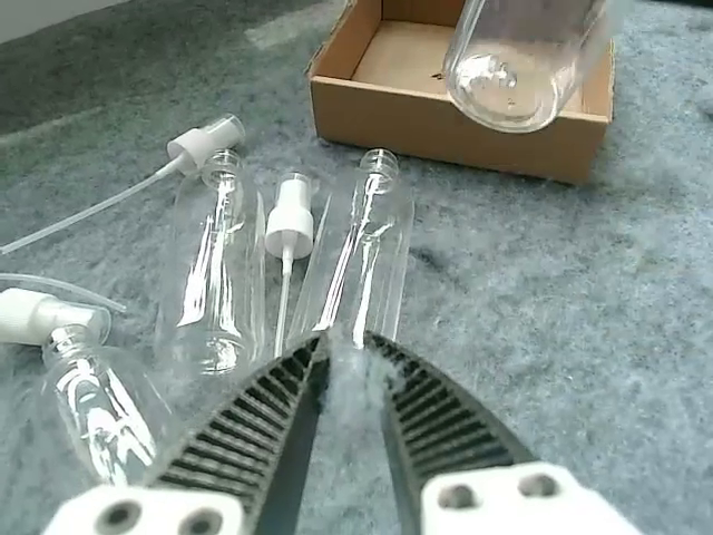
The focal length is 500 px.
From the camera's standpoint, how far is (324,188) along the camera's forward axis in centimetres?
27.5

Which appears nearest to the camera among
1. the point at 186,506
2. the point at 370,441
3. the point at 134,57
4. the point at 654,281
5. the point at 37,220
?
the point at 186,506

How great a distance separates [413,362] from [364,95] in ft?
0.610

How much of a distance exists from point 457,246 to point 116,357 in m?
0.160

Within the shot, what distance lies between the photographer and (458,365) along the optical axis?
210mm

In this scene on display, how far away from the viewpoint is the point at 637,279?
0.235 meters

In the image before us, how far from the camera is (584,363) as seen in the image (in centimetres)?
21.0

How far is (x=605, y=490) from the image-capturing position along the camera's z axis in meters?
0.179

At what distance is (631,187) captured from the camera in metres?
0.271

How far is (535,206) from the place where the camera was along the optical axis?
264mm

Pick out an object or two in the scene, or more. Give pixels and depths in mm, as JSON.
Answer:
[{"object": "open bottle", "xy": [363, 240], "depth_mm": 252}, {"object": "cardboard box", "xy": [446, 122], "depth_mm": 261}]

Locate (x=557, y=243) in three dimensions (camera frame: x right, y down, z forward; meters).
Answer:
(0.099, -0.011, 0.249)

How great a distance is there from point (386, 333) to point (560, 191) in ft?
0.424

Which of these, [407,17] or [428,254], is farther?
[407,17]

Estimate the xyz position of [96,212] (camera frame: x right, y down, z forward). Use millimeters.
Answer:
(-137, -28, 267)

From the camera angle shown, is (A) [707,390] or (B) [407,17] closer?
(A) [707,390]

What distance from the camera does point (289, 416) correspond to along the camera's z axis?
0.100 meters

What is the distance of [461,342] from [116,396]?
0.138m
